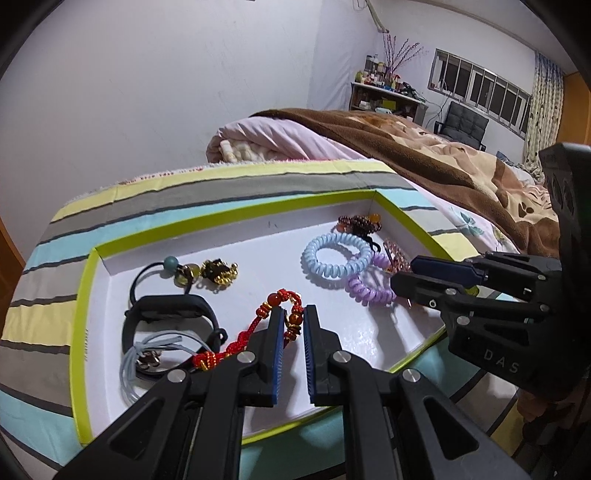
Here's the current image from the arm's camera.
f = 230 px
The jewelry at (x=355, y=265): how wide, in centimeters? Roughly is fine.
About 6cm
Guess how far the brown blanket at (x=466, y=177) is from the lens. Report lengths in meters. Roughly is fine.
About 0.51m
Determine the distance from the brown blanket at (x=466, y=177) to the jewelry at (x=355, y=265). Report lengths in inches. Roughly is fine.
About 25in
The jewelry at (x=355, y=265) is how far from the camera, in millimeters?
About 170mm
